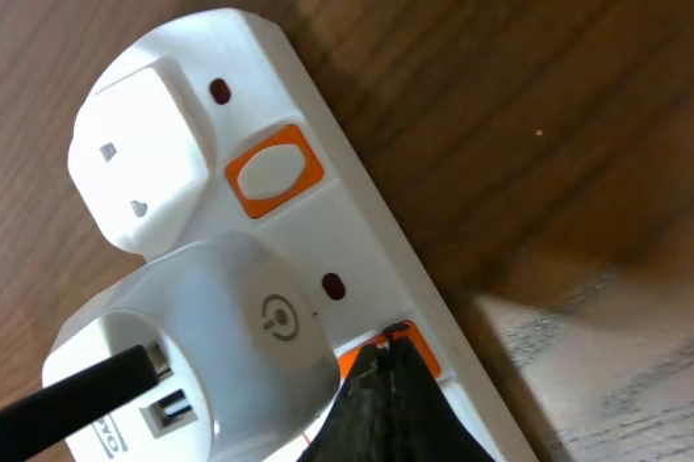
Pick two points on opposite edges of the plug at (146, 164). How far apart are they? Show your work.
Physical span ≈ 4.4 cm
Edge pixels: (105, 89), (182, 230)
Span in the image = √((182 − 105)² + (230 − 89)²) = 161 px
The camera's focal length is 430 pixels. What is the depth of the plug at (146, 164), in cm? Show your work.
Depth = focal length × physical span / span in the image = 430 × 4.4 / 161 = 11.8 cm
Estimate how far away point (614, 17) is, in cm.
9.1
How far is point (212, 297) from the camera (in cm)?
7.9
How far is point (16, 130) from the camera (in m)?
0.181
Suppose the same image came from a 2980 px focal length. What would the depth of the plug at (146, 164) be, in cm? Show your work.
Depth = focal length × physical span / span in the image = 2980 × 4.4 / 161 = 81.4 cm
